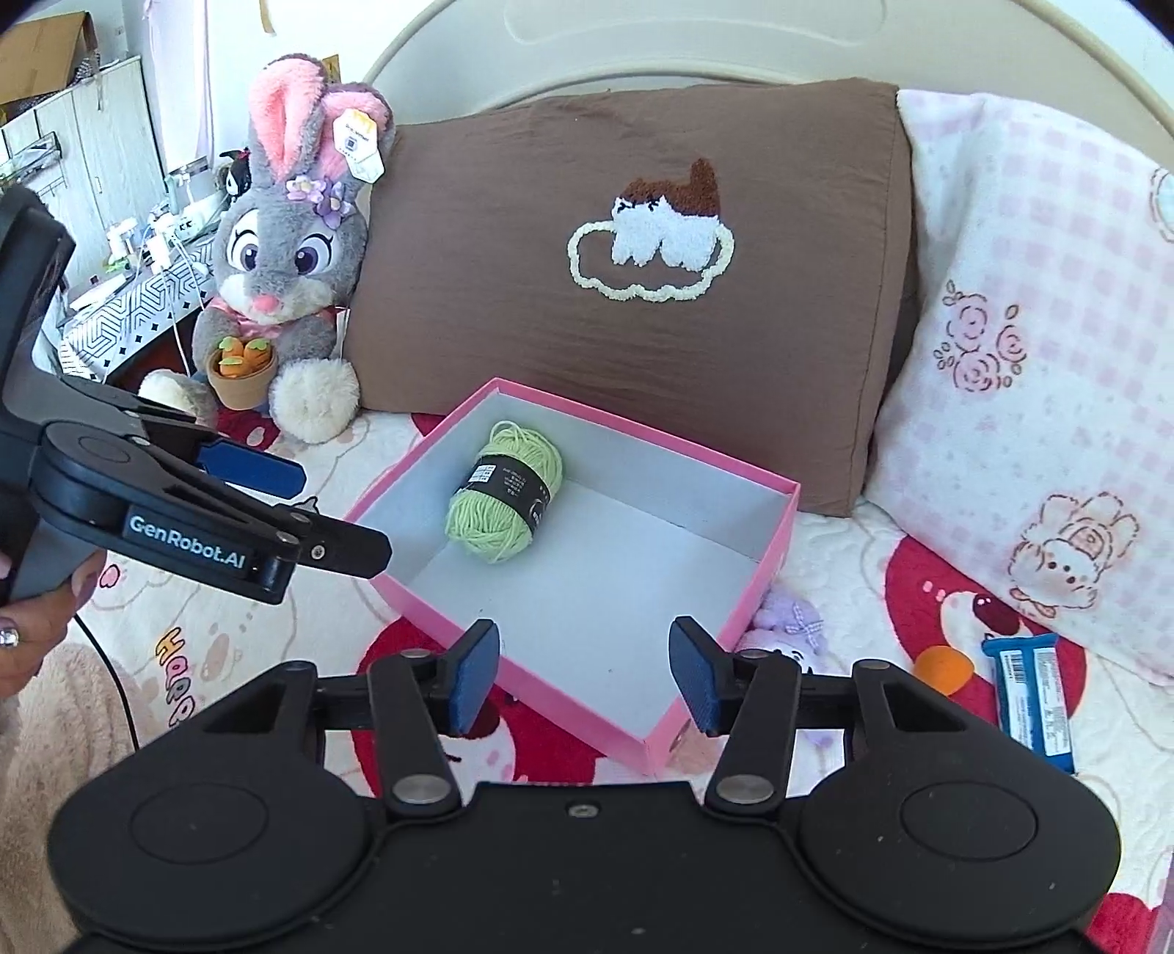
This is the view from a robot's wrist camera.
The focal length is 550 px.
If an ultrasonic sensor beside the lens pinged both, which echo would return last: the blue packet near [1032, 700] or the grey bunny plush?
the grey bunny plush
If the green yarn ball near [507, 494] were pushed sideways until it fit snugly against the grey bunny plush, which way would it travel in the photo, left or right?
left
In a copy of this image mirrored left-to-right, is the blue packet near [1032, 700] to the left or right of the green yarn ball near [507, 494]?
left
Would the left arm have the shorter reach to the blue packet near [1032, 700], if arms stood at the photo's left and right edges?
no
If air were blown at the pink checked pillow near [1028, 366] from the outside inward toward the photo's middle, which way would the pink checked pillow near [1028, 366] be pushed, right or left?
left
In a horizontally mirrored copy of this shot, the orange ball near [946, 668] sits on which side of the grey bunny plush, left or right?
left
